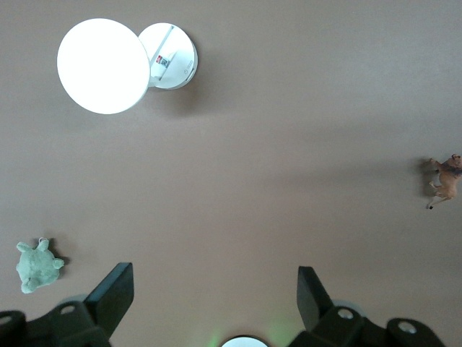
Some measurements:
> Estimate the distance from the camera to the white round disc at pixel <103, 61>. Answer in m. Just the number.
0.349
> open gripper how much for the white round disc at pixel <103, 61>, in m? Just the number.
0.112
